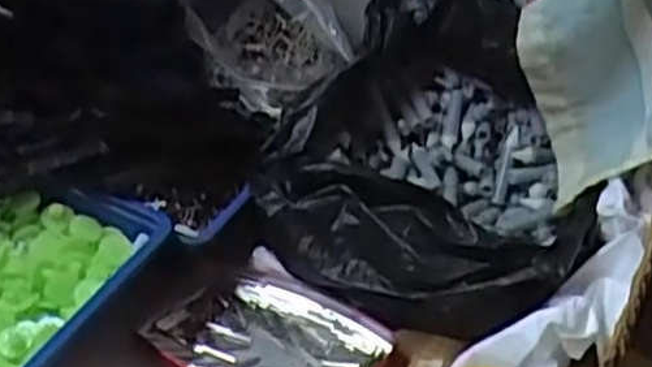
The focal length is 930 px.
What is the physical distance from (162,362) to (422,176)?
0.667 feet

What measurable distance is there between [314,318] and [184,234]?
0.272 feet

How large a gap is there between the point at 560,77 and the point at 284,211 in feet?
0.553

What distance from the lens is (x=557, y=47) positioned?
0.501m

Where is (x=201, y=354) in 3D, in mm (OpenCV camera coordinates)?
(-63, 87, 481)

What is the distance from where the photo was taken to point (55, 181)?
486 millimetres

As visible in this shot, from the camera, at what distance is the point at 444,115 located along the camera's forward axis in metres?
0.596

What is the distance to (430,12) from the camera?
0.597 m

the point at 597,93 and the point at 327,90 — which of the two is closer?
the point at 597,93

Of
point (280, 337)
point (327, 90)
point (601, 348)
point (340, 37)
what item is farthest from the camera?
point (340, 37)

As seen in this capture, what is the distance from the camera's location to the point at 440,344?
0.494 m

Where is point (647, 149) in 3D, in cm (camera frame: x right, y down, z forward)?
(16.5, -1.8, 46.8)

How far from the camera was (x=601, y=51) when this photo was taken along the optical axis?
1.658ft

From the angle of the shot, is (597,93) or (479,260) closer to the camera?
(479,260)

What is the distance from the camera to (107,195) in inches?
19.19

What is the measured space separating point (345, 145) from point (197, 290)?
137mm

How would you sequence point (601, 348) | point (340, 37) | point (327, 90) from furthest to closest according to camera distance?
point (340, 37) > point (327, 90) > point (601, 348)

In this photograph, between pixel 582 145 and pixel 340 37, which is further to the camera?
pixel 340 37

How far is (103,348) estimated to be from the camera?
467 mm

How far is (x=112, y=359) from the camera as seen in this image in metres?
0.467

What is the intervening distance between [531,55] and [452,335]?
0.518ft

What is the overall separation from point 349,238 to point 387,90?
0.500ft

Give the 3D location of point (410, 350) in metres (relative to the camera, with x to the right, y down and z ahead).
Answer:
(0.045, 0.089, 0.490)
